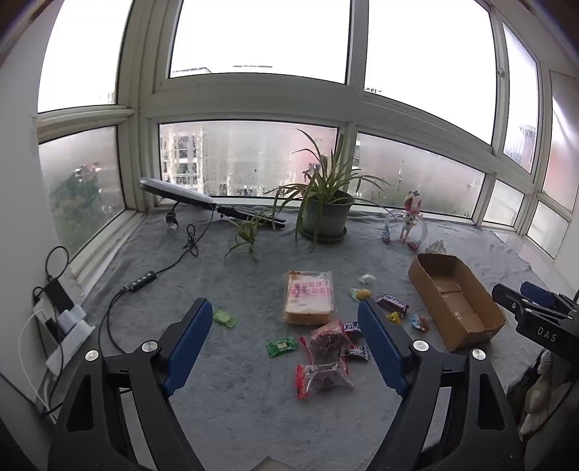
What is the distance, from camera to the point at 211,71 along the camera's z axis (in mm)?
534

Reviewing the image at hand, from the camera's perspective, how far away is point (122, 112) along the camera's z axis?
44.2cm

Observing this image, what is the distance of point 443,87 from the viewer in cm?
59.5

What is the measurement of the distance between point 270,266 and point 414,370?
44.9 centimetres

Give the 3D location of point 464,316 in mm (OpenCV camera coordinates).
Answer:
(423, 178, 376)

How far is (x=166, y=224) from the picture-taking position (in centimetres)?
62.4

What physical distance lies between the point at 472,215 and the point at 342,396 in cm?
124.9

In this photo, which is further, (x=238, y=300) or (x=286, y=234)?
(x=286, y=234)

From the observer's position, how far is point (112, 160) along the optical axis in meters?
0.53

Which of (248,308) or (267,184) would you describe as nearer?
(248,308)

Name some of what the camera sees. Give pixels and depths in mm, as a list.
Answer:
- green sweet wrapper (281, 347): 321 mm
- lighter green candy (224, 318): 360 mm
- grey fleece blanket (235, 417): 216 mm

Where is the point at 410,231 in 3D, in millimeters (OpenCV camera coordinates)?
(472, -34, 743)

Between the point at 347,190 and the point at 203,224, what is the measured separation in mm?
509

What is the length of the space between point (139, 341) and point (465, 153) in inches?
49.21

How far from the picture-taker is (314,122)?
0.65m

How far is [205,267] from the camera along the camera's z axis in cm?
47.5

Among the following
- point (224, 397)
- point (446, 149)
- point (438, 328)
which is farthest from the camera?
point (446, 149)

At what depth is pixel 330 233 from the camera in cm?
61.2
